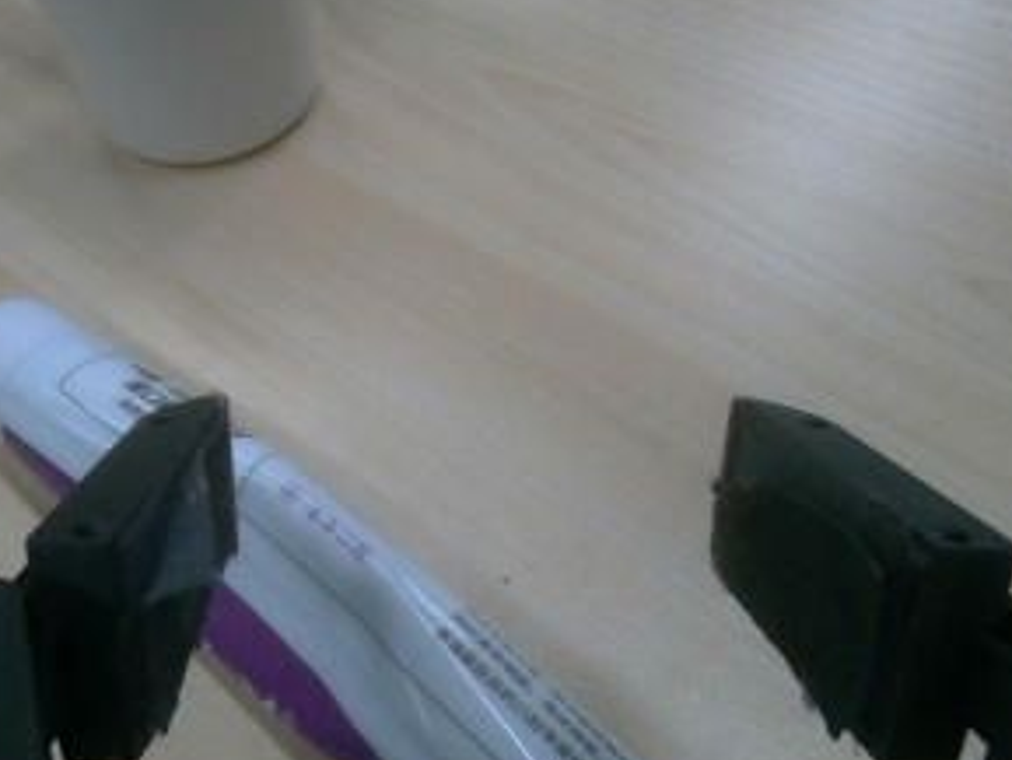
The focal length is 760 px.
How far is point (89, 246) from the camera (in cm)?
20.8
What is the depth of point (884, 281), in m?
0.187
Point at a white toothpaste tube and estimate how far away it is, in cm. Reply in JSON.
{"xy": [393, 681], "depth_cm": 11.2}
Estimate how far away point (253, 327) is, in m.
0.189
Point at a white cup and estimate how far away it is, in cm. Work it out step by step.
Location: (187, 43)
Endpoints: (68, 68), (313, 68)
Apparent size = 313 - 68 = 245 px
Real size ≈ 6.7 cm
Distance from the camera = focal length × real size / apparent size = 760 × 6.7 / 245 = 20.8 cm
